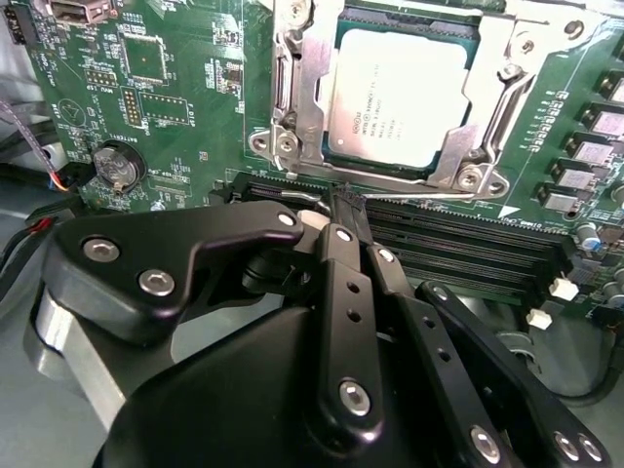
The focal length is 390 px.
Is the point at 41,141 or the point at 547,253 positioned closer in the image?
the point at 547,253

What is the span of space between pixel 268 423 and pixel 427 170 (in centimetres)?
11.0

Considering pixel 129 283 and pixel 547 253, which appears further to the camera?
pixel 547 253

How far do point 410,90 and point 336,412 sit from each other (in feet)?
0.333

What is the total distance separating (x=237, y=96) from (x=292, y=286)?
0.254 ft

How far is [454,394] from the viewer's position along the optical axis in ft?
0.249

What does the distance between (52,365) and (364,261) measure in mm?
86

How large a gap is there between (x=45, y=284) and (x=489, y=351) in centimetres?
10.5

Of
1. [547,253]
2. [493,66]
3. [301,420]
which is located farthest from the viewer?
[547,253]

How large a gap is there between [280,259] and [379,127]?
59mm

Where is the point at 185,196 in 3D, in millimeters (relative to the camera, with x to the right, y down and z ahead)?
(-60, -16, 184)

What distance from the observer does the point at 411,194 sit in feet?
0.505

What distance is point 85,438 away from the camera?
0.130m

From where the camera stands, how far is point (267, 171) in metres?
0.165

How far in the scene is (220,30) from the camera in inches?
5.17

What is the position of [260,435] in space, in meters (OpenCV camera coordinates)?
(-0.008, 0.032, 0.060)

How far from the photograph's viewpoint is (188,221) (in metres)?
0.095

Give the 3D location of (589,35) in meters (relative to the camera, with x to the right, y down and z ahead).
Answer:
(0.081, -0.057, 0.111)

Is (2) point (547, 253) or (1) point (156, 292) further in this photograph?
(2) point (547, 253)

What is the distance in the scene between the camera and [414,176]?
0.147m

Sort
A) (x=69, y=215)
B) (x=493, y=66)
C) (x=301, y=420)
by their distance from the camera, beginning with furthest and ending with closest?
1. (x=69, y=215)
2. (x=493, y=66)
3. (x=301, y=420)

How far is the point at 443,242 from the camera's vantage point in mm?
168

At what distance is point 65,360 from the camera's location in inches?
2.89
